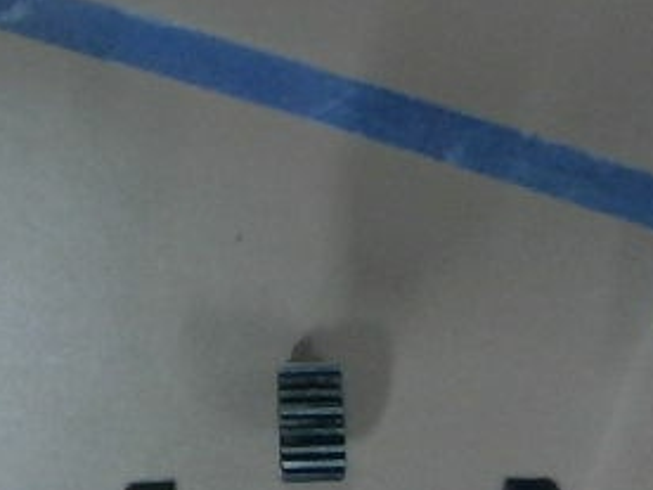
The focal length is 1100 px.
* **camera range to the surface at [57, 292]:** 218 mm
* **estimated depth of the surface at [505, 69]:** 211 mm
* **the surface at [178, 405] depth from viewpoint:** 223 mm
* **the surface at [467, 105] camera distance:** 212 mm
* **camera depth of the surface at [377, 453]:** 227 mm
